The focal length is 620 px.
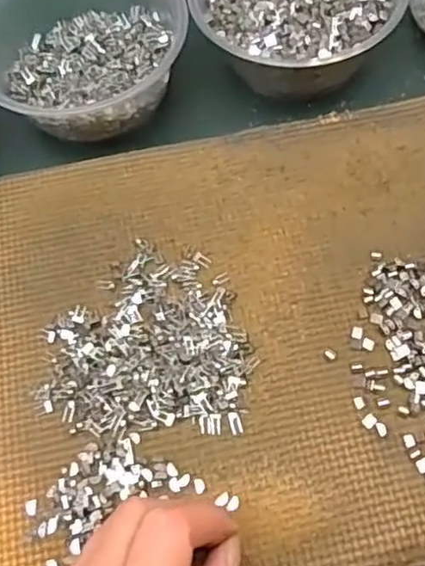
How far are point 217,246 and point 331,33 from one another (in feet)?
0.483

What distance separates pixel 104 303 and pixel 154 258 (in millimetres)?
38

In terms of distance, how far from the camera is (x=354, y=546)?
292 millimetres

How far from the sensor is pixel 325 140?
1.283 feet

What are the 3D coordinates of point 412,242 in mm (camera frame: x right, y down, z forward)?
(116, -24, 356)

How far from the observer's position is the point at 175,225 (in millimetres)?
375

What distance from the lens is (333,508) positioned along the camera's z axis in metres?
0.299

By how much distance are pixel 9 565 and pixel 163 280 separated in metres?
0.158

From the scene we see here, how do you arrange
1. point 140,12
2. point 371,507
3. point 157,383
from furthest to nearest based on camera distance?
point 140,12 → point 157,383 → point 371,507

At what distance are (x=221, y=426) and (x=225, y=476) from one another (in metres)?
0.024

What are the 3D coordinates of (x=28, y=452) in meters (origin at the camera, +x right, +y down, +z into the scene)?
(-0.092, 0.085, 0.326)

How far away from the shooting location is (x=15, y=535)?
1.017 feet

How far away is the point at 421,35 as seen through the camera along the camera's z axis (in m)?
0.426

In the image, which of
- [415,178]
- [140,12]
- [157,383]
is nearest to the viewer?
[157,383]

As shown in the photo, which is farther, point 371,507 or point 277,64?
point 277,64

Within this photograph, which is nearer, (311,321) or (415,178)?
(311,321)

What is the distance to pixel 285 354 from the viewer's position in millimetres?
334

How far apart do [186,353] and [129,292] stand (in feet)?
0.168

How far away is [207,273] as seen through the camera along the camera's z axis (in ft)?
1.176

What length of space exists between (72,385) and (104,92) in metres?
0.181

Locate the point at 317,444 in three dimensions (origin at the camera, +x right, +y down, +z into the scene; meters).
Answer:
(0.053, 0.080, 0.313)

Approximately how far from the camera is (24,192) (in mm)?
393
